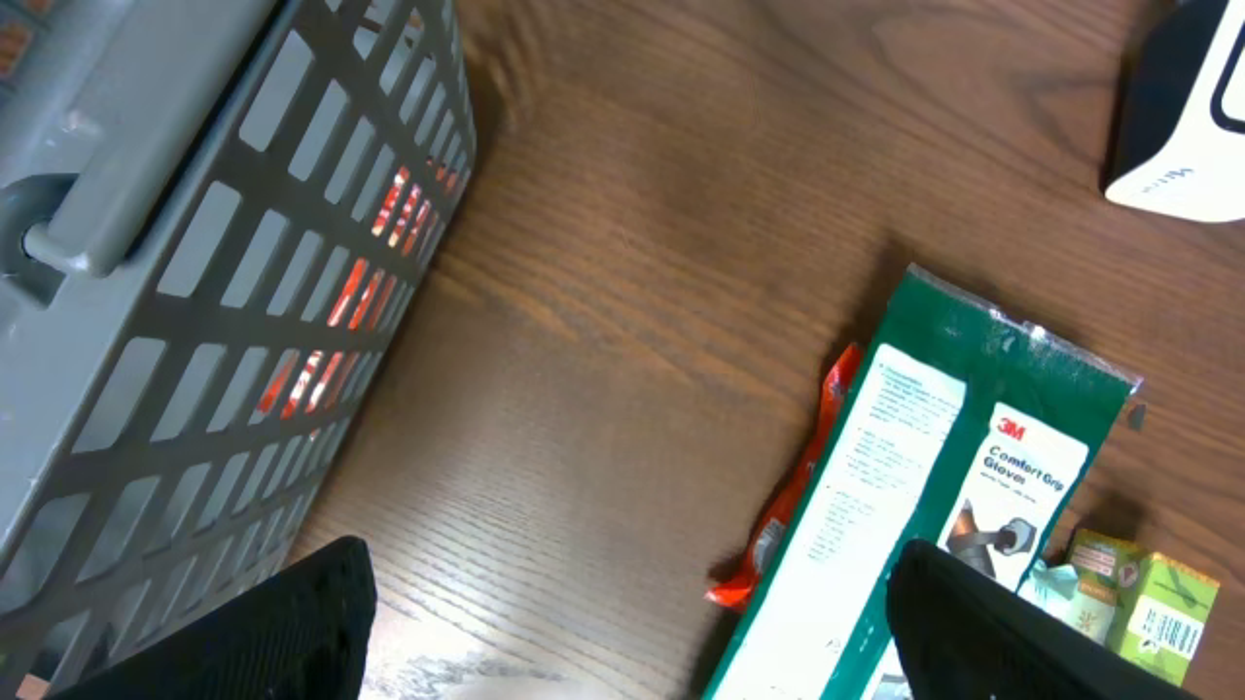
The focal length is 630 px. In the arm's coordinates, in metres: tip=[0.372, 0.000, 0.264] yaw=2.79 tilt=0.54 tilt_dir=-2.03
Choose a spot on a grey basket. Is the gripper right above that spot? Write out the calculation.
Grey basket: pixel (191, 352)
Going straight down, the gripper lands at: (591, 447)
Error right in the picture ≈ -0.098 m
Error up in the picture ≈ 0.035 m
Picture right, in the arm's axes = (cos(yaw), sin(yaw)) = (cos(2.79), sin(2.79)) = (-0.939, 0.344)
Picture up, in the arm's axes = (-sin(yaw), cos(yaw)) = (-0.344, -0.939)
Move = error right × picture right + error up × picture up = -0.098 × (-0.939, 0.344) + 0.035 × (-0.344, -0.939) = (0.080, -0.067) m
New position = tip + move = (0.372, 0.000) + (0.080, -0.067) = (0.452, -0.067) m
Length of the move = √(0.080² + (-0.067)²) = 0.104 m
Lined up (within 0.02 m)? 0.104 ≥ 0.02, so no
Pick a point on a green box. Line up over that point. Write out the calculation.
Green box: pixel (1170, 592)
Going straight down, the gripper lands at: (591, 447)
Error right in the picture ≈ 0.295 m
Error up in the picture ≈ -0.067 m
Picture right, in the arm's axes = (cos(yaw), sin(yaw)) = (cos(2.79), sin(2.79)) = (-0.939, 0.344)
Picture up, in the arm's axes = (-sin(yaw), cos(yaw)) = (-0.344, -0.939)
Move = error right × picture right + error up × picture up = 0.295 × (-0.939, 0.344) + (-0.067) × (-0.344, -0.939) = (-0.254, 0.164) m
New position = tip + move = (0.372, 0.000) + (-0.254, 0.164) = (0.118, 0.164) m
Length of the move = √((-0.254)² + 0.164²) = 0.302 m
Lined up before moving (within 0.02 m)? 0.302 ≥ 0.02, so no
